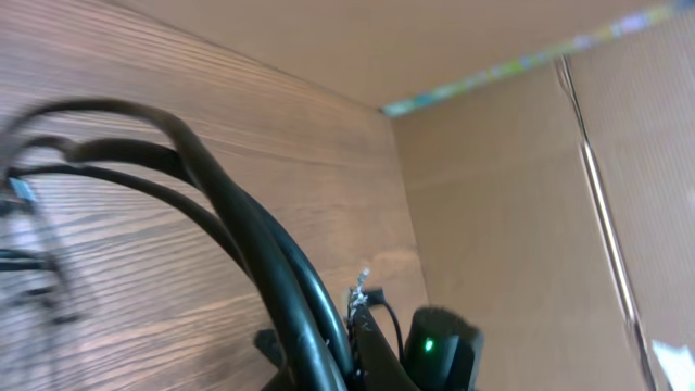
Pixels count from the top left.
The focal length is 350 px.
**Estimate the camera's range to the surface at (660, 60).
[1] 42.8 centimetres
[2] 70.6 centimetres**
2

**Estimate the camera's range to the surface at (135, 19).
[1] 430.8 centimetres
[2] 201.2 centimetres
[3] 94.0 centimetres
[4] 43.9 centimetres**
4

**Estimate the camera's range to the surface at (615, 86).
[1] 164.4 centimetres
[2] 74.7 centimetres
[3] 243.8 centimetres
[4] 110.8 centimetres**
2

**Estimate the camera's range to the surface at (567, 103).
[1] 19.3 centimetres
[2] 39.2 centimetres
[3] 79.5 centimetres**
3

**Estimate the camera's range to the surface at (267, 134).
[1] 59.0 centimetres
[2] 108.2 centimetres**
1

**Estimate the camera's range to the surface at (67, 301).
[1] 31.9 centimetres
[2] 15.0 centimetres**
1

